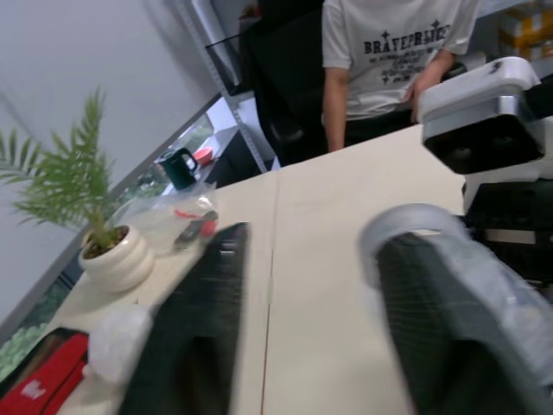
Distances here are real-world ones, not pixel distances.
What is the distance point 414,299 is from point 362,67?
3.598 feet

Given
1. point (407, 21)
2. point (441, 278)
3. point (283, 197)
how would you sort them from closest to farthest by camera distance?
point (441, 278), point (283, 197), point (407, 21)

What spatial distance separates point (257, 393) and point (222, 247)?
0.28 metres

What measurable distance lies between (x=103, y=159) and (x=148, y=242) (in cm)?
14.5

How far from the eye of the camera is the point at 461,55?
112.1 centimetres

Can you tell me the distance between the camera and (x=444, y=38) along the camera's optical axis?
3.297 feet

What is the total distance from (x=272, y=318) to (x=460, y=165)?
271 millimetres

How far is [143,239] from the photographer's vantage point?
1.739 ft

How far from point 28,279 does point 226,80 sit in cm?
119.6

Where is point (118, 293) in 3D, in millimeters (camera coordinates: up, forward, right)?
(-129, 513, -238)

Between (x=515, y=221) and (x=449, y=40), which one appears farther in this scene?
(x=449, y=40)

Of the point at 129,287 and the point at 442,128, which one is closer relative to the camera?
the point at 442,128

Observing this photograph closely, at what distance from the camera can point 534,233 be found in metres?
0.15

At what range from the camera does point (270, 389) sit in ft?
1.02

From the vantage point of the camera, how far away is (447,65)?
1051mm

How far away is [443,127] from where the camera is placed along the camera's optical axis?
0.513ft

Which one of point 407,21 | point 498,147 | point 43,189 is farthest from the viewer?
point 407,21

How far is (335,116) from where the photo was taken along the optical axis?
1054mm

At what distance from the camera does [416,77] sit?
1.06 m

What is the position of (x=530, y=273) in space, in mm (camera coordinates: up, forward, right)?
(-31, 159, 120)

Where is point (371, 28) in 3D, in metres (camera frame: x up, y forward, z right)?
(0.519, 0.972, 0.274)

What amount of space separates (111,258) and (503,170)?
475 millimetres

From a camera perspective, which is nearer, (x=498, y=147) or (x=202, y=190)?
(x=498, y=147)
